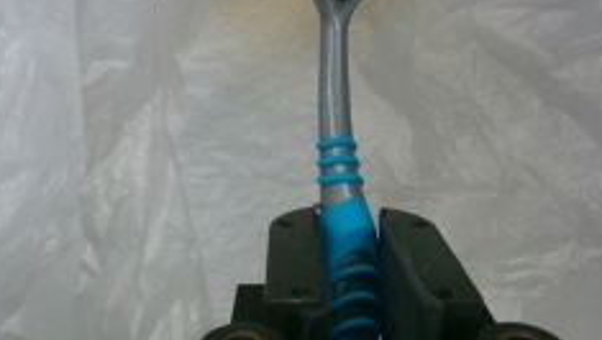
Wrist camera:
Query: Could you estimate how far the surface at (65, 131) is from the camera? Use mm. Tell me briefly.
Result: Close to 259 mm.
Query: Quick one: depth of the surface at (301, 47)? Use mm. Tell me briefly.
Result: About 277 mm.
Query: How far back from the lens is the surface at (554, 167)? Use mm. Tell me briefly.
Result: That's 240 mm.
